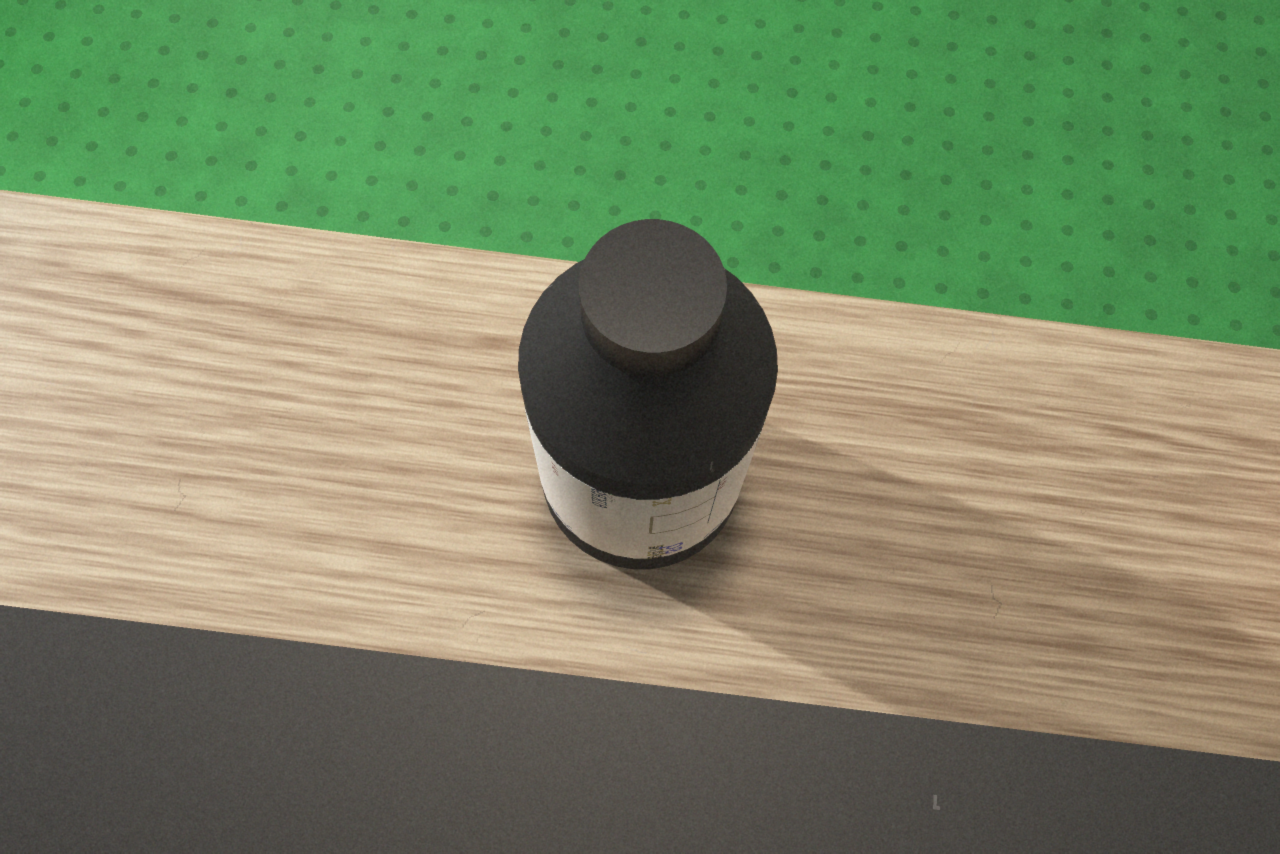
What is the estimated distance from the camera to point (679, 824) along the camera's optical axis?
121 mm

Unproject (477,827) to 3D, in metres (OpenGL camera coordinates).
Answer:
(-0.017, -0.042, -0.121)

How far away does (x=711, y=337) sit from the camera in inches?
9.25

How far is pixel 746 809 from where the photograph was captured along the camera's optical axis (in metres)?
0.12

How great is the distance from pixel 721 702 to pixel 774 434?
236mm

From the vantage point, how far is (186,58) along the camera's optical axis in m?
1.28

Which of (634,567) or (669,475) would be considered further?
(634,567)

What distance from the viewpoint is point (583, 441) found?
0.26m

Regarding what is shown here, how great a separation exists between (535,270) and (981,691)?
190mm

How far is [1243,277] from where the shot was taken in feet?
3.97

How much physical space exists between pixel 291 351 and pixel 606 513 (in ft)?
0.44

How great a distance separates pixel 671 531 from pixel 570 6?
1132 mm

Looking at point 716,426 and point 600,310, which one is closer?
point 600,310

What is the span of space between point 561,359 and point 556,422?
1.5 centimetres

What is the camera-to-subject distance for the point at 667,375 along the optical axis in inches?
9.50

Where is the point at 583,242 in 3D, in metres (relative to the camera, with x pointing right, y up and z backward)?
(-0.060, 0.195, -1.209)

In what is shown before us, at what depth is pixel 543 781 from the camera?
0.12 meters

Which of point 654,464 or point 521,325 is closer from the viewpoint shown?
point 654,464

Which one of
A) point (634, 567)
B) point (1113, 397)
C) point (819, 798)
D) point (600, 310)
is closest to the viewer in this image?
point (819, 798)

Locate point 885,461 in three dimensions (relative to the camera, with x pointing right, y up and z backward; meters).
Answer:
(0.076, -0.011, -0.355)

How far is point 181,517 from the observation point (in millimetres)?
345

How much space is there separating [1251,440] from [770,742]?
0.972 feet

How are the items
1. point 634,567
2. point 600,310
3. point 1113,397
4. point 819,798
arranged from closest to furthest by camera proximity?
point 819,798
point 600,310
point 634,567
point 1113,397
